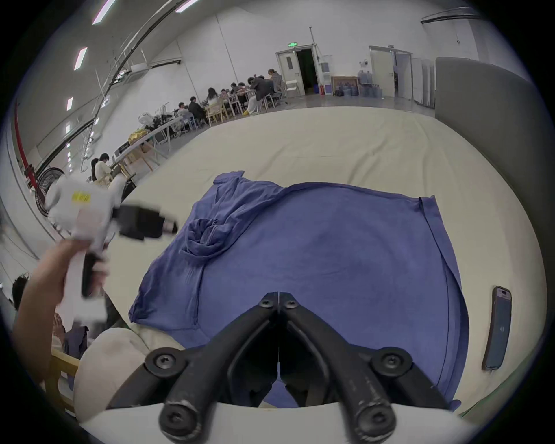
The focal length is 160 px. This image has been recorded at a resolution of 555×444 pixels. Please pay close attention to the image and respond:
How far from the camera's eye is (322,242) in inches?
10.06

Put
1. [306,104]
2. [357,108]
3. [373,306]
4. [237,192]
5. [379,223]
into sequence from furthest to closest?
[306,104] > [357,108] > [237,192] > [379,223] > [373,306]

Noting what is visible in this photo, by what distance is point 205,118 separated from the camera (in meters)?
4.615

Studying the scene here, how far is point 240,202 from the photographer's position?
0.348 metres

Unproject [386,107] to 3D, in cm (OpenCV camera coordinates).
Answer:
(268.5, -282.9, 282.0)

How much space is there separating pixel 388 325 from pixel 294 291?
136 millimetres

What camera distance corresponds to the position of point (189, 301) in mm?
231

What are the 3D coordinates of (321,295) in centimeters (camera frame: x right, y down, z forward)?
(5.9, 9.9, 20.2)

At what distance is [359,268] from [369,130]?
596 millimetres

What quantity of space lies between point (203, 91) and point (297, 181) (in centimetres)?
875.4

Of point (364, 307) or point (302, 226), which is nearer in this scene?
point (364, 307)

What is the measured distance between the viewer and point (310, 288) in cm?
21.3

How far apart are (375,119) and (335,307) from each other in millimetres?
887

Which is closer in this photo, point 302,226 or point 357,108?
point 302,226

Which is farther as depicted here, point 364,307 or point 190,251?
point 190,251

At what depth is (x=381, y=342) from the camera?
13.8 cm

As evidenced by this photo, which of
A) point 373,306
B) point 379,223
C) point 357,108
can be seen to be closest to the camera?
point 373,306

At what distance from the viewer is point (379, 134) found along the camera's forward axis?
0.493 meters

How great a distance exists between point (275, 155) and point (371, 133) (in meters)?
0.393

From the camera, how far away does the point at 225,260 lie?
272 millimetres

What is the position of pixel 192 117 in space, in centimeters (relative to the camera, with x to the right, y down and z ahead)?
(-292.3, -359.8, 442.4)

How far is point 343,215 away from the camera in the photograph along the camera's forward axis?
0.921 ft

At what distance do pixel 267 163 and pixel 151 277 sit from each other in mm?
438
